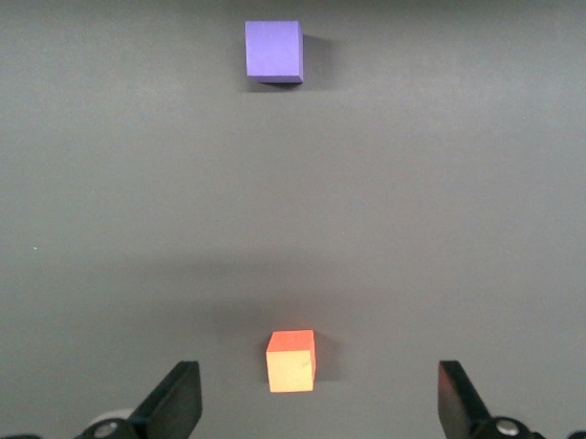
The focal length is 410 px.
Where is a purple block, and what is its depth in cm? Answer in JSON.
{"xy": [274, 41], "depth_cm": 46.3}
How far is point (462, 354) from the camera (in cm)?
61.2
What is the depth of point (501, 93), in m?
0.530
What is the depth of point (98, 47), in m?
0.523
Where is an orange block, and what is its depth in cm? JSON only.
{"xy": [289, 353], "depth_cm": 55.0}
